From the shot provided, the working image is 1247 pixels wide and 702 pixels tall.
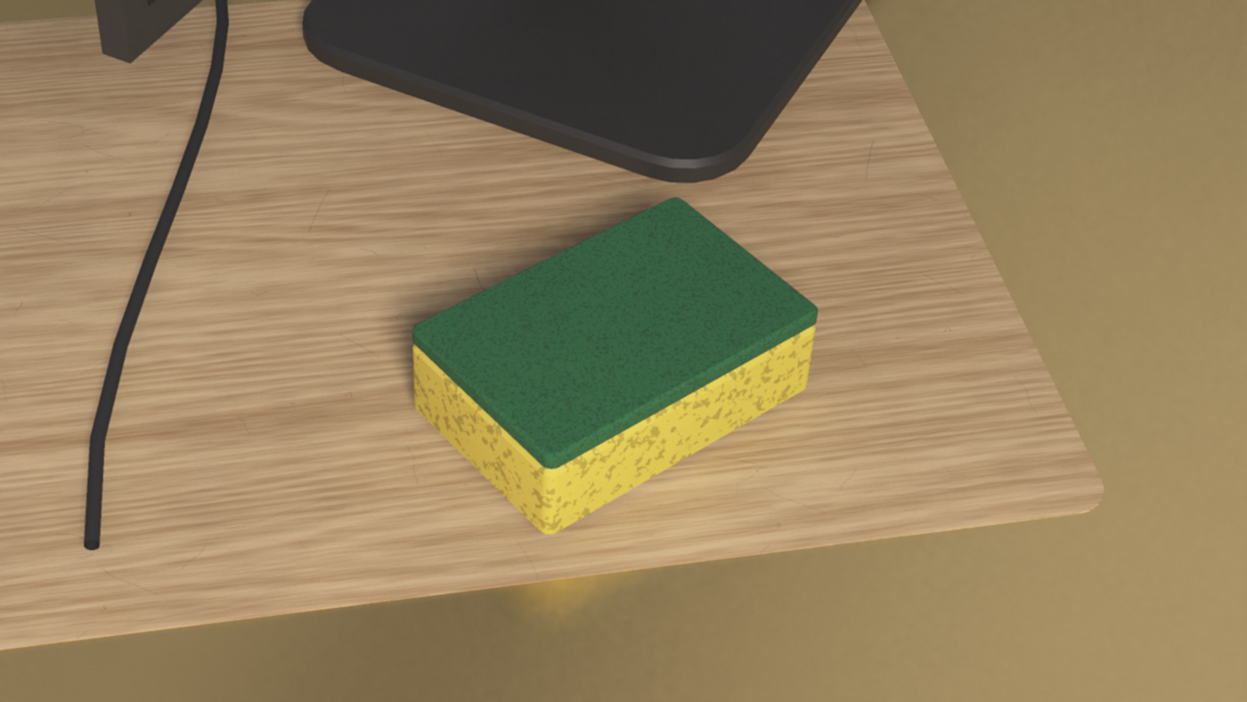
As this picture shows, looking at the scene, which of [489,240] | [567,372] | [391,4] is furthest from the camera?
[391,4]

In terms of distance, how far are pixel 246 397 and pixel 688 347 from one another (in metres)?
0.132

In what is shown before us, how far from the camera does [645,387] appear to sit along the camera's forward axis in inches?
23.19

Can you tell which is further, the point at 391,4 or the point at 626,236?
the point at 391,4

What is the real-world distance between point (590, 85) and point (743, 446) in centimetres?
16.6

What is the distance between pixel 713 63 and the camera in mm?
739

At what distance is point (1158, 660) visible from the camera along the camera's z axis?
571mm

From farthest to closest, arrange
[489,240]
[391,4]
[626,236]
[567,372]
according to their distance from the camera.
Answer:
[391,4] → [489,240] → [626,236] → [567,372]

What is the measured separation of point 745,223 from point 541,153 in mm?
75

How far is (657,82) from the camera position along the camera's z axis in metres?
0.730

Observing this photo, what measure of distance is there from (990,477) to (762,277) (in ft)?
0.288

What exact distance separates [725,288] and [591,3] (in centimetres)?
18.2

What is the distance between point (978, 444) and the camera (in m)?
0.626

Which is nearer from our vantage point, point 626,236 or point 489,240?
point 626,236

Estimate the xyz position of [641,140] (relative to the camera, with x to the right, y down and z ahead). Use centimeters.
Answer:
(0.6, -7.0, 70.6)

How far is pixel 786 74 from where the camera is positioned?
737mm

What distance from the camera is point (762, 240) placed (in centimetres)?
68.8

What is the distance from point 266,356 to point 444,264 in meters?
0.068

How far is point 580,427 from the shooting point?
22.71 inches

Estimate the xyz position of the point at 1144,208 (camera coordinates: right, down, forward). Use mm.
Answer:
(174, -48, 710)

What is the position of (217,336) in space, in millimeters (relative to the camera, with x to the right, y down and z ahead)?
(-123, -4, 643)

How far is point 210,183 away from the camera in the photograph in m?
0.695
